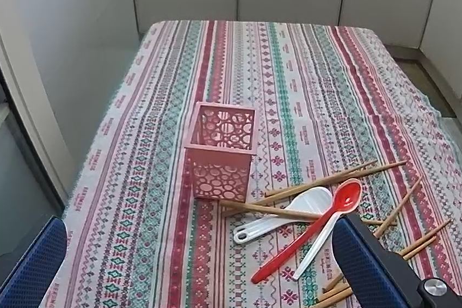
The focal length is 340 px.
Operator: Horizontal centring check: should the red spoon seen at (346, 197) move left or right, with the camera held still?
Robot: left
Operator: Is the pink lattice basket seen at (228, 170) too wide to fit between gripper fingers that open to 30 millimetres? Answer yes or no.
Robot: yes
Operator: Looking at this image, is the pink lattice basket seen at (228, 170) placed to the right or the left of the red spoon seen at (346, 197)?
Robot: left
